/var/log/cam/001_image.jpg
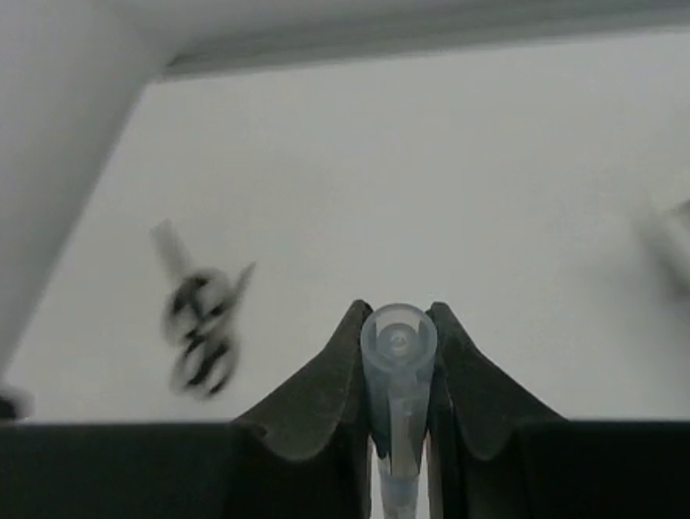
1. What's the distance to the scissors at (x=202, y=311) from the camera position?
56.6 cm
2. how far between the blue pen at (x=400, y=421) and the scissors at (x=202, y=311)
47.6 cm
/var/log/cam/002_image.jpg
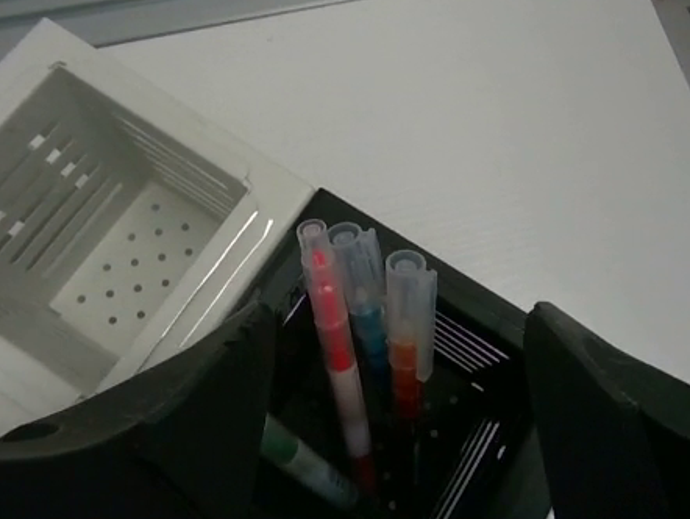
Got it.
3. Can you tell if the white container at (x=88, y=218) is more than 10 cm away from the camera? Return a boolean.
True
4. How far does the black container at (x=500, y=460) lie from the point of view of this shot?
17.8 cm
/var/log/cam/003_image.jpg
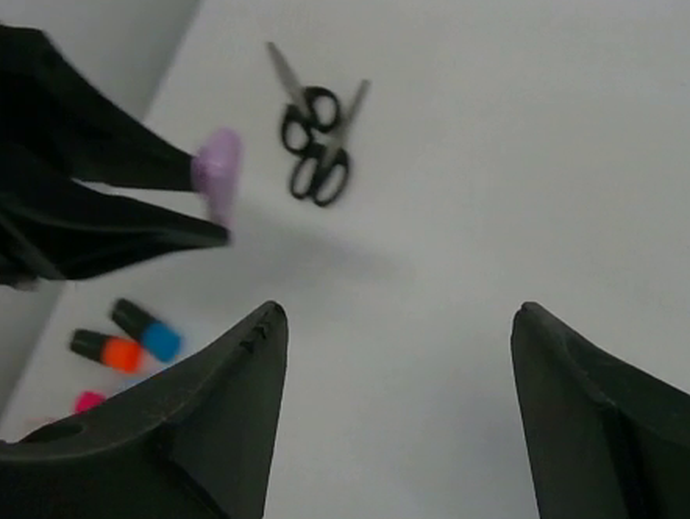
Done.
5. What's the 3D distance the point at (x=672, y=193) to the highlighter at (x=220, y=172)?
25.7 cm
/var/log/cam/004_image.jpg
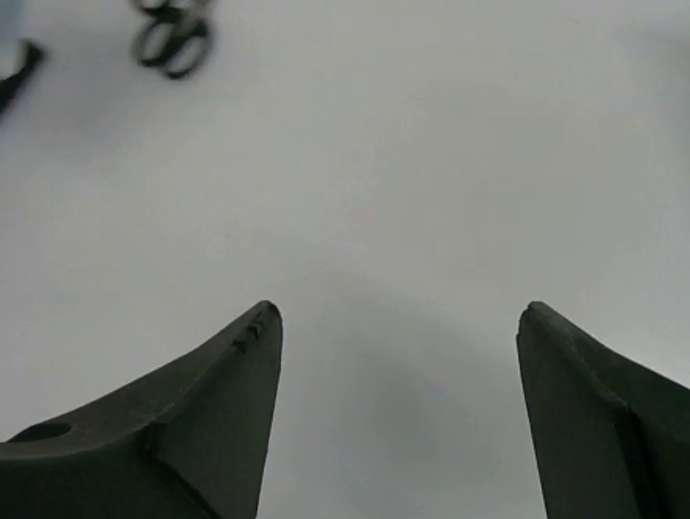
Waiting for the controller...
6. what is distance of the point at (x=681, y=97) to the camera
32.5 cm
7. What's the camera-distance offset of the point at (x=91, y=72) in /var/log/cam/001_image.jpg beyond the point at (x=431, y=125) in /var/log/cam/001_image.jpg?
32.0 cm
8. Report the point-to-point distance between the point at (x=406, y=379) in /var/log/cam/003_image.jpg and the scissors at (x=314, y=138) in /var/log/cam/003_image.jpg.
22.9 cm
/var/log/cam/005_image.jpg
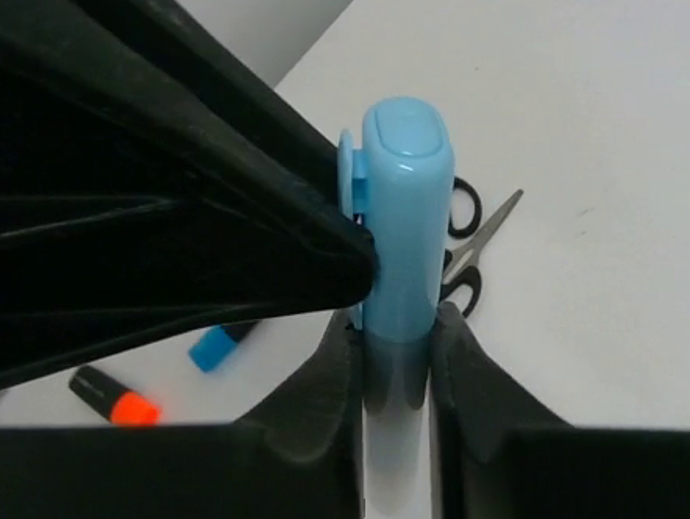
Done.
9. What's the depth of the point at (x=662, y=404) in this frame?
31.7 cm
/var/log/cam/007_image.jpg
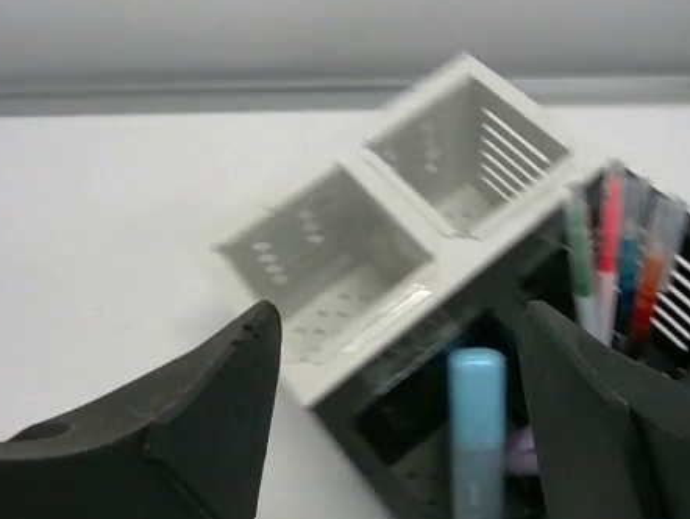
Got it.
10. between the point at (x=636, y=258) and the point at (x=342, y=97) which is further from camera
The point at (x=342, y=97)
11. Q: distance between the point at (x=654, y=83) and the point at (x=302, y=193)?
35.5 cm
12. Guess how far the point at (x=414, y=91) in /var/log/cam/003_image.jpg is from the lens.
48.4 cm
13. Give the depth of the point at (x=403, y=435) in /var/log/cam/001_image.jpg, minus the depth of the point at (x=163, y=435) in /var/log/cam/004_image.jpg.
3.4 cm
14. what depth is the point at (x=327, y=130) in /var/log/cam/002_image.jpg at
33.0 cm
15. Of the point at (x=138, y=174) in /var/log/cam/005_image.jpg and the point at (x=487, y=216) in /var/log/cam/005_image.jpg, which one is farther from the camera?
The point at (x=487, y=216) in /var/log/cam/005_image.jpg
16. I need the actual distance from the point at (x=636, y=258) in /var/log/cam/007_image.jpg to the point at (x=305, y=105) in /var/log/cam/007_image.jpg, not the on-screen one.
33.4 cm
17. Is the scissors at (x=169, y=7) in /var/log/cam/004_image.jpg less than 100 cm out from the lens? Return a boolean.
True
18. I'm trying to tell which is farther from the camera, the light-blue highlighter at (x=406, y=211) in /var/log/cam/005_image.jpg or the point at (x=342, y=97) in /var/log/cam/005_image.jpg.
The point at (x=342, y=97) in /var/log/cam/005_image.jpg
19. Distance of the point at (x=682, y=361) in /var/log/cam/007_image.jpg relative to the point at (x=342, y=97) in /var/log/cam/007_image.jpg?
34.2 cm
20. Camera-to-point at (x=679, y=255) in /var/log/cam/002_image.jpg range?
31.5 cm
